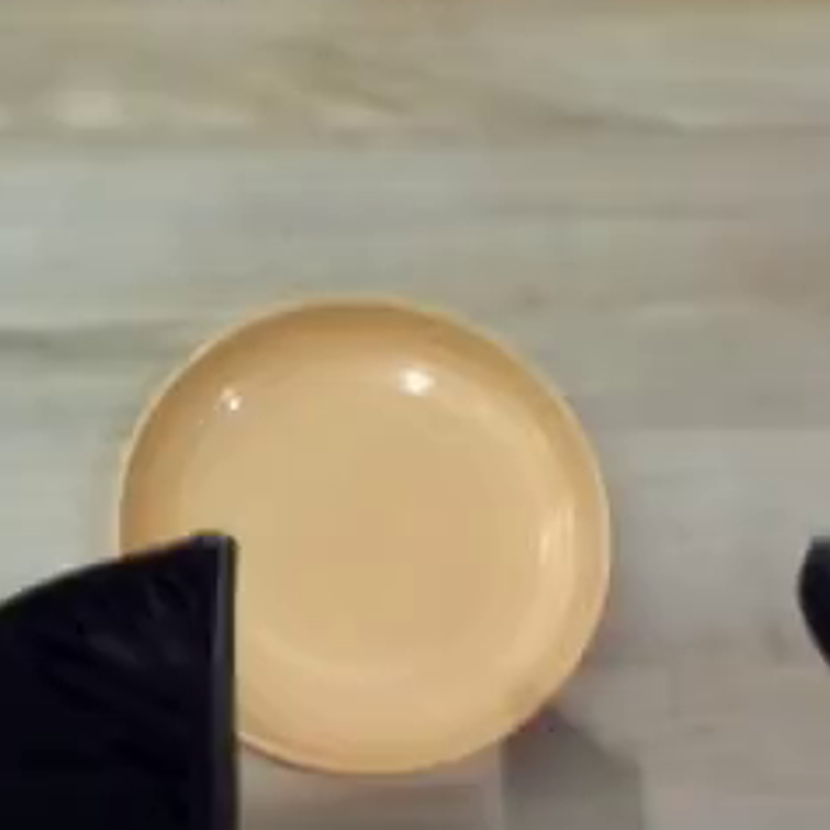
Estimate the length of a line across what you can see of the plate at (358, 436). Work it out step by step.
Physical span ~ 17.5 cm
Edges: (248, 323), (506, 732)
Span in the image = sqrt((506 - 248)**2 + (732 - 323)**2) = 484 px
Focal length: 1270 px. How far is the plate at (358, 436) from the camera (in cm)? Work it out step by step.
Distance from the camera = focal length * physical span / span in the image = 1270 * 17.5 / 484 = 45.9 cm
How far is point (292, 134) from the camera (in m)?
0.532
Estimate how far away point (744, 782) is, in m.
0.449
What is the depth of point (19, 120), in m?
0.531
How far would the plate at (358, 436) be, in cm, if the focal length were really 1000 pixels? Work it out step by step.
Distance from the camera = focal length * physical span / span in the image = 1000 * 17.5 / 484 = 36.2 cm
